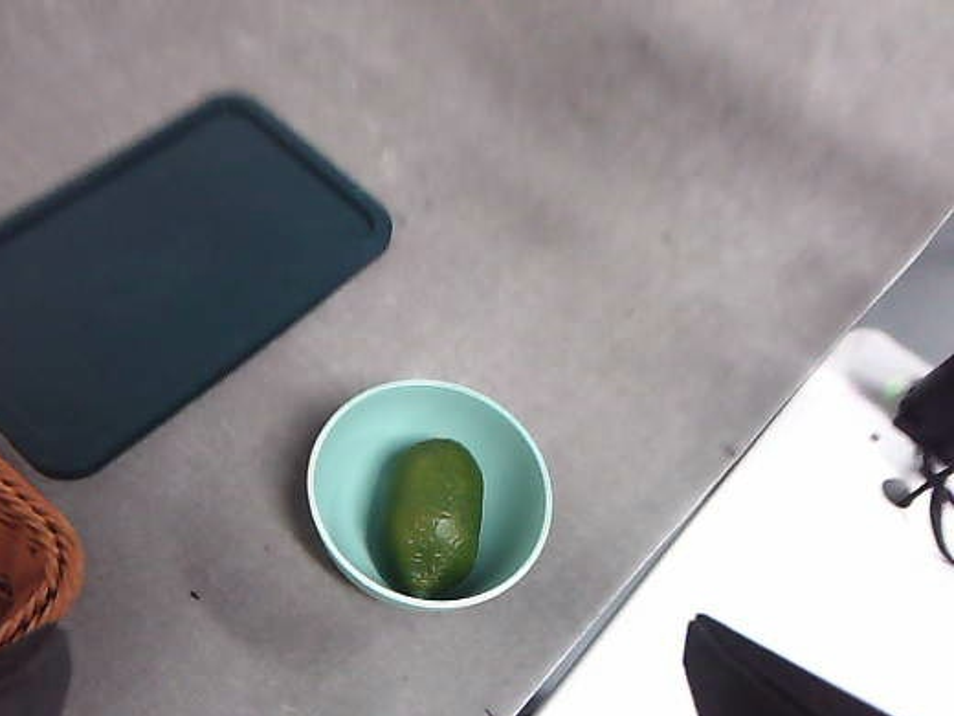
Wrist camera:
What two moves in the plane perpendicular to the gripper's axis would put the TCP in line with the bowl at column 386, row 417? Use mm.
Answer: Right 2mm, down 73mm.
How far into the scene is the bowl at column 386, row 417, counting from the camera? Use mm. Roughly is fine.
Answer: 445mm.
